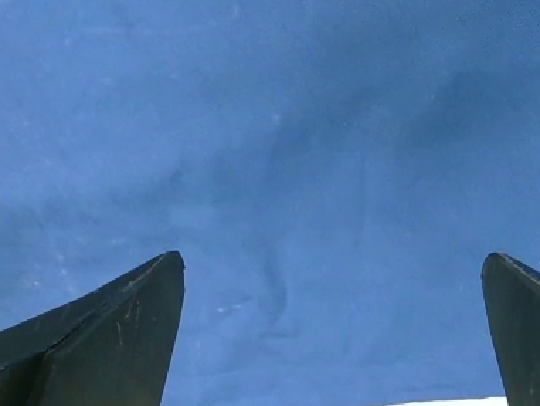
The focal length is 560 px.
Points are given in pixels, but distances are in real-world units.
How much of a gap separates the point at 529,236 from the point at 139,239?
0.181 metres

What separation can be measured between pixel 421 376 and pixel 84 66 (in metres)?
0.217

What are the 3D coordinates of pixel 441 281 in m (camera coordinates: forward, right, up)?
(0.252, 0.079, -0.037)

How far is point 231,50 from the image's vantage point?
21.9cm

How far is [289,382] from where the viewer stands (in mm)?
313

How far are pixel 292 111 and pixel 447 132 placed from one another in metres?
0.062

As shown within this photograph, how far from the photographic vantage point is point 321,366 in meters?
0.300

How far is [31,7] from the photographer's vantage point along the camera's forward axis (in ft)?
0.771

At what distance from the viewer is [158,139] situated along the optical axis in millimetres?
246

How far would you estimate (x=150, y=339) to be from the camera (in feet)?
0.419

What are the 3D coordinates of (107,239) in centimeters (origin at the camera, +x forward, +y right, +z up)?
(28.5, -7.9, -1.8)

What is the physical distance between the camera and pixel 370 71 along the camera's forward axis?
0.683 ft

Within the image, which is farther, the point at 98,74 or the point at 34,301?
the point at 34,301

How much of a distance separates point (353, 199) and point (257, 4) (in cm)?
8.9

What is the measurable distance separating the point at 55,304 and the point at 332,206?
180 mm

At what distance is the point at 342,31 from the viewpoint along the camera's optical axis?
20.4 centimetres

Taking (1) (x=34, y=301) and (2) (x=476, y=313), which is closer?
(2) (x=476, y=313)

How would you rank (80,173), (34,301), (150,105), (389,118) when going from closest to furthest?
(389,118)
(150,105)
(80,173)
(34,301)

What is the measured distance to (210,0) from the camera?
0.213m

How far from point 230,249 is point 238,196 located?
32 mm

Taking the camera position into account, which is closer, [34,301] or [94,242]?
[94,242]

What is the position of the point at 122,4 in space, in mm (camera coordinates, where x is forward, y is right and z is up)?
(223, -57, 77)

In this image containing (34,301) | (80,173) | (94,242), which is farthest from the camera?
(34,301)
